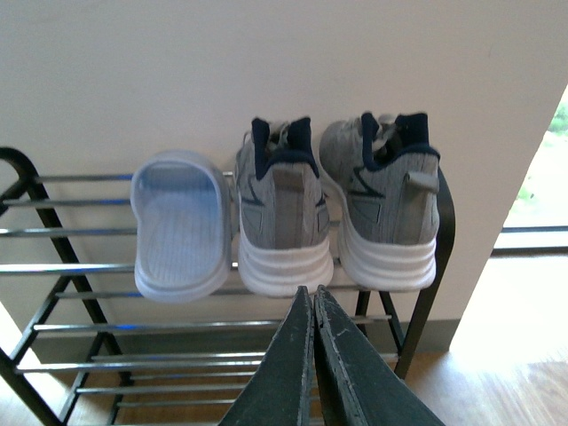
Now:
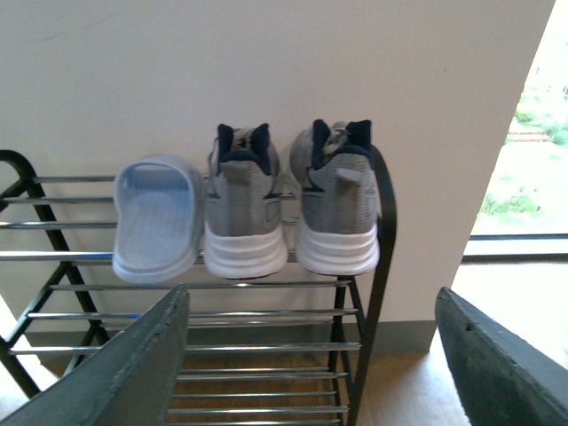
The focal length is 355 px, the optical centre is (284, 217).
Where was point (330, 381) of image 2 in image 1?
hidden
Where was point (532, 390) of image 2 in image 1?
on the gripper
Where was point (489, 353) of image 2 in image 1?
on the gripper
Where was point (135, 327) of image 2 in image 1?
on the gripper
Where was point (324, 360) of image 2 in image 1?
hidden
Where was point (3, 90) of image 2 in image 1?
out of view
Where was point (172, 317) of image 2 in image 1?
on the gripper
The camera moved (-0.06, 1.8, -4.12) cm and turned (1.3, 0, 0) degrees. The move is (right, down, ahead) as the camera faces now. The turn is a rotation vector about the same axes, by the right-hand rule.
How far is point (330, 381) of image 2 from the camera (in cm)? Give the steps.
Match in image 1: hidden, so can't triangulate
Estimated depth ≈ 81.3 cm
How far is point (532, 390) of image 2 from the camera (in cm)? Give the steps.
Match in image 1: it moves with the camera, so can't triangulate
Estimated depth ≈ 6.5 cm
